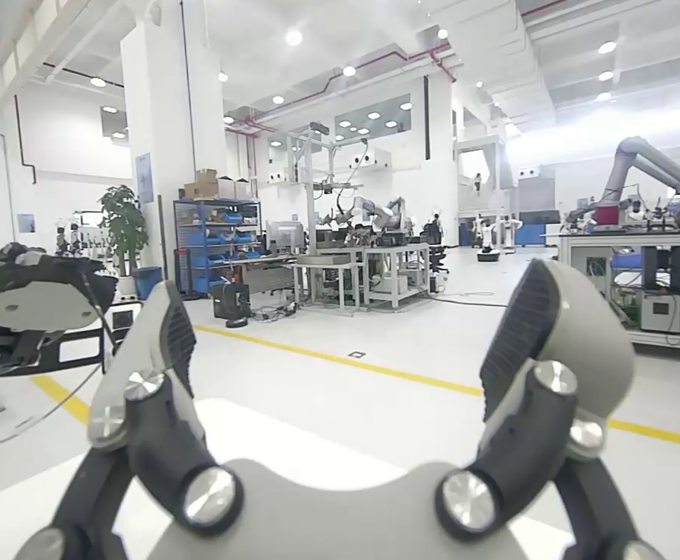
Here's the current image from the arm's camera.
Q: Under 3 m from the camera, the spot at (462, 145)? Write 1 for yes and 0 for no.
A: 0
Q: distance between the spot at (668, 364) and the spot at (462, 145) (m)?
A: I'd say 5.21 m.
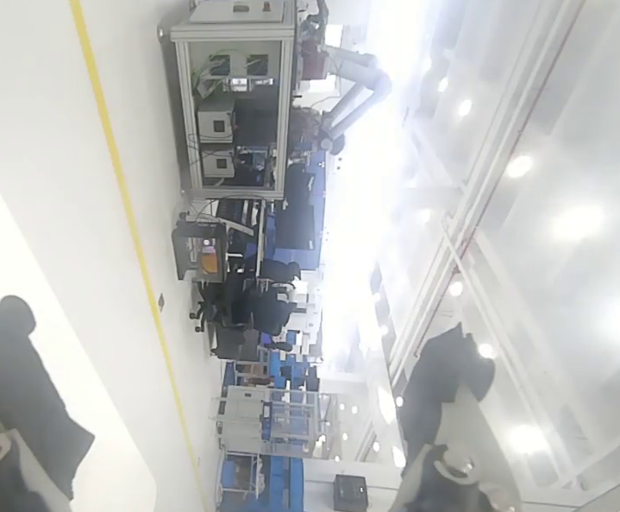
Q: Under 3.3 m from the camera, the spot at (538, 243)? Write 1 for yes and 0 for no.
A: 0
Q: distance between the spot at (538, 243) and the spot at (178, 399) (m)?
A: I'd say 5.07 m.
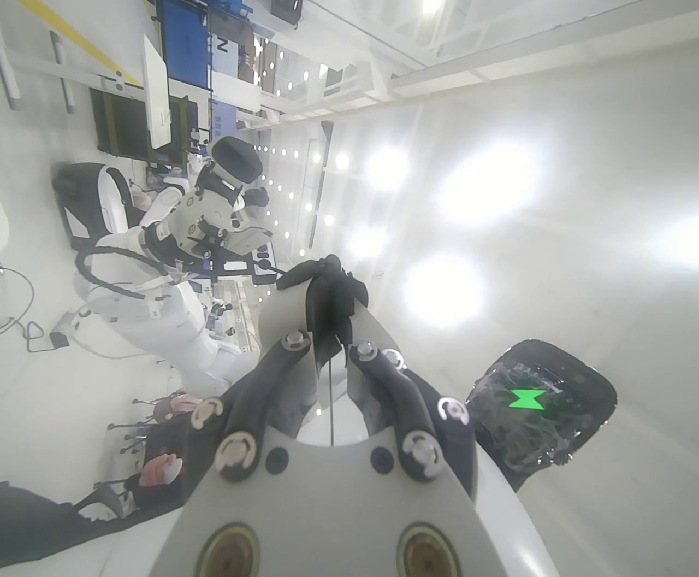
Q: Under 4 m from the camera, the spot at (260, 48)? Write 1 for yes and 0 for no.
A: 0
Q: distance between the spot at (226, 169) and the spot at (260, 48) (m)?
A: I'd say 7.86 m.
